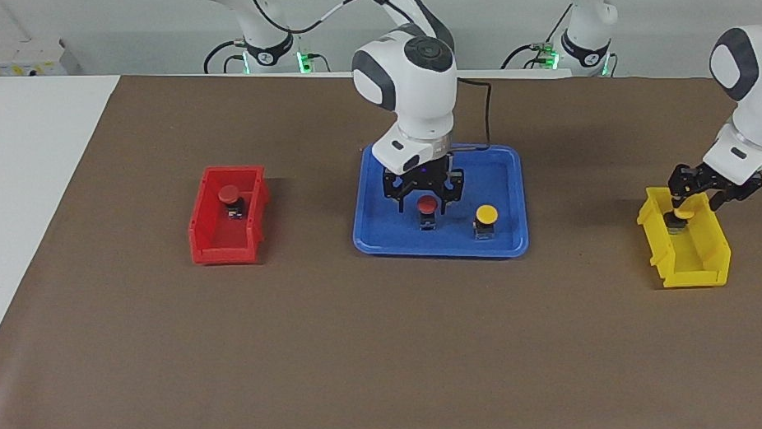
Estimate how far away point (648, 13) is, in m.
1.865
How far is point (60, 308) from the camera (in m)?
0.890
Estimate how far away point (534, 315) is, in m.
0.902
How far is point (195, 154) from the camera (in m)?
1.095
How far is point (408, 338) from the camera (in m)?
0.872
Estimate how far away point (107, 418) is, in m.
0.792
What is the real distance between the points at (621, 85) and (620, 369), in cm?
68.8
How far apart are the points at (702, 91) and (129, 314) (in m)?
1.325
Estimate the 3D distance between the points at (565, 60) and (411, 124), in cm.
74.7
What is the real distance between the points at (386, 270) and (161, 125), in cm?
62.7
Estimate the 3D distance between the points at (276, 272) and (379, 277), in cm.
19.3
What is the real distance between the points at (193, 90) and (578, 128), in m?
0.910
